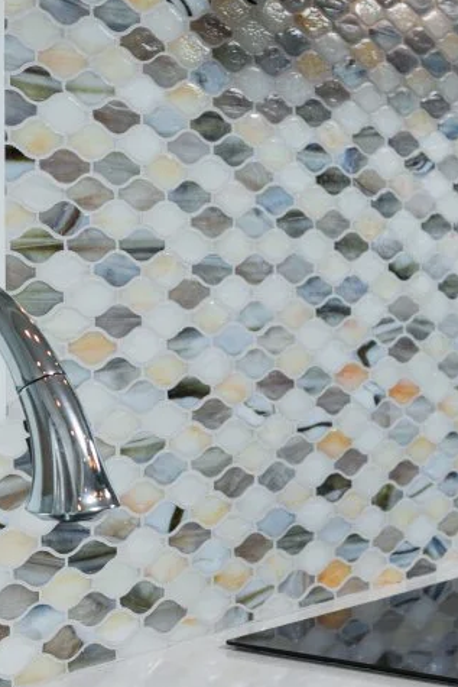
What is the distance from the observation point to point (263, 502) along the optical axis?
1.71m

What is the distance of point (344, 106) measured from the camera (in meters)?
1.83

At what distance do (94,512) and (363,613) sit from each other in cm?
79

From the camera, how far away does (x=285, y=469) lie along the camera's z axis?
5.72 ft

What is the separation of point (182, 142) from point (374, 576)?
1.91 ft

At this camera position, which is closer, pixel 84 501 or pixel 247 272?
pixel 84 501

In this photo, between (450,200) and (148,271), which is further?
(450,200)

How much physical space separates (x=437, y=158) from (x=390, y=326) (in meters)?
0.22

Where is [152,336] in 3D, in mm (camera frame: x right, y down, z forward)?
(-73, -7, 1569)

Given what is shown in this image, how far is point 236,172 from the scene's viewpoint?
1.67 m

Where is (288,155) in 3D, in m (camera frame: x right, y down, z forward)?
(0.06, -0.20, 1.75)

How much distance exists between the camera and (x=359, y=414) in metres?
1.86

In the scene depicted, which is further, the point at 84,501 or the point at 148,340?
the point at 148,340

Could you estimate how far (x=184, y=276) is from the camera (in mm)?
1606

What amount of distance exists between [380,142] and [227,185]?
30cm

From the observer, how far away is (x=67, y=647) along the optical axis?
1485 millimetres

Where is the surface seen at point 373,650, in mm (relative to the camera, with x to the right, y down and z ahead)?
(138, 292, 1579)

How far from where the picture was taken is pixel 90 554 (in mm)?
1504

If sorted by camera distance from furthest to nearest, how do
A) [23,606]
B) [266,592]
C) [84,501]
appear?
[266,592] → [23,606] → [84,501]

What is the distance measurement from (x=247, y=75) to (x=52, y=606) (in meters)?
0.58

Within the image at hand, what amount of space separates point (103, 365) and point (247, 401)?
222 mm

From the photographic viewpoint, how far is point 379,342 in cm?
189

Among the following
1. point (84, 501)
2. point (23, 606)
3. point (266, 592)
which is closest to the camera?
point (84, 501)
